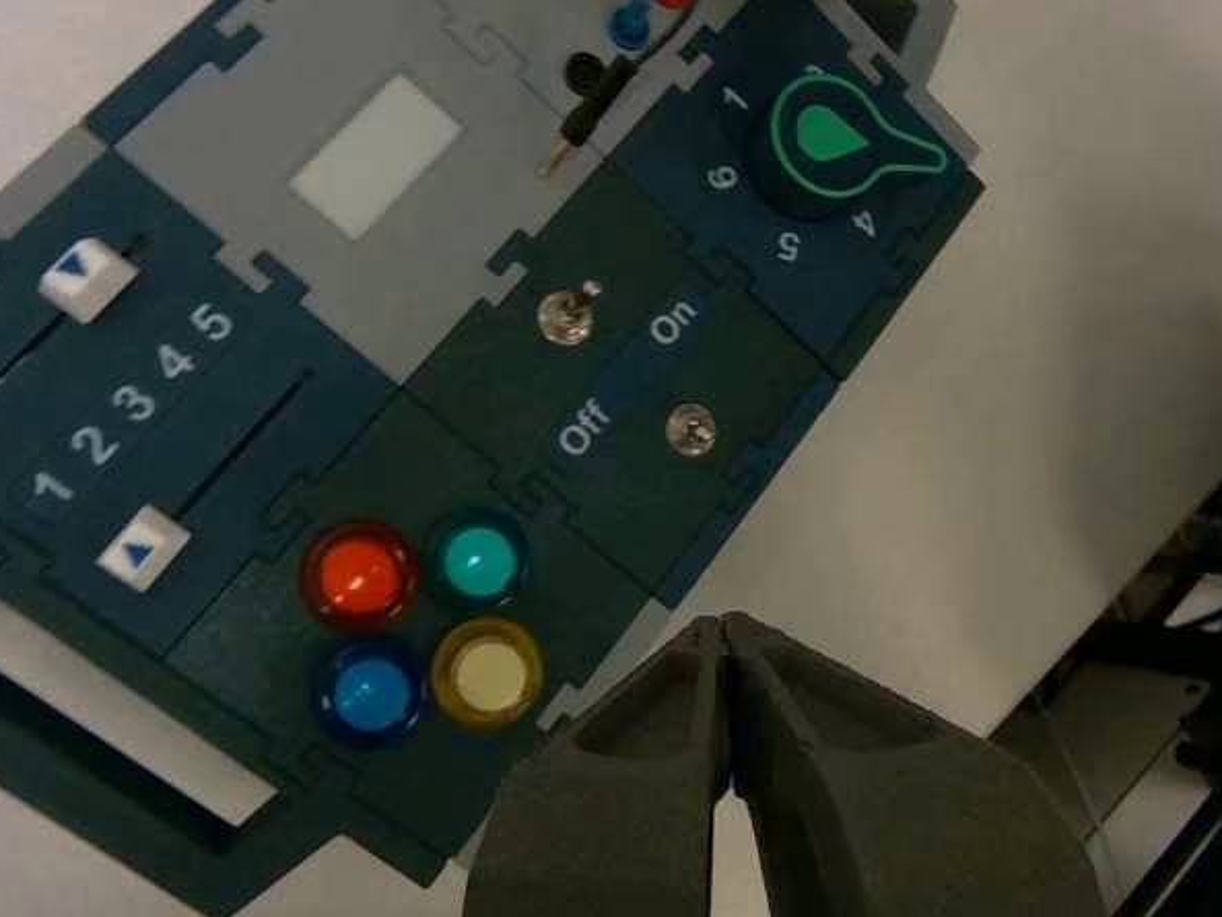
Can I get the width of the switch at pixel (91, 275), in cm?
About 2 cm
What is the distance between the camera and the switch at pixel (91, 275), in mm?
About 226 mm
